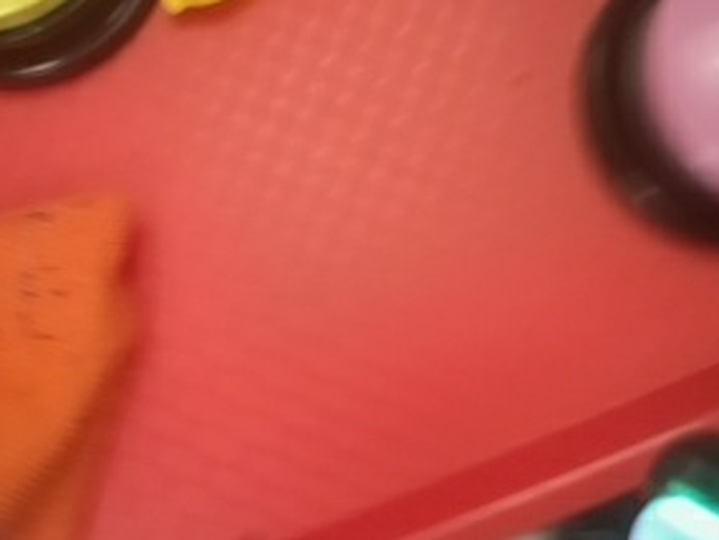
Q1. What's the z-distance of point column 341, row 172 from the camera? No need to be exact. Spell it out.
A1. twenty-three centimetres

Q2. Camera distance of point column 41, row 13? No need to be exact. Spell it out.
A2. twenty-one centimetres

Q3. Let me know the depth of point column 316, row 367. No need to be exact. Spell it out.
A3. twenty-three centimetres

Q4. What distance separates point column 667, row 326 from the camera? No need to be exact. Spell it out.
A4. twenty-three centimetres

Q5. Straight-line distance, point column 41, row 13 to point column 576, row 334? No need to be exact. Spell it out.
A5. sixteen centimetres

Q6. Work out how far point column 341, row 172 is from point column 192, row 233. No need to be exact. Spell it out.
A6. four centimetres

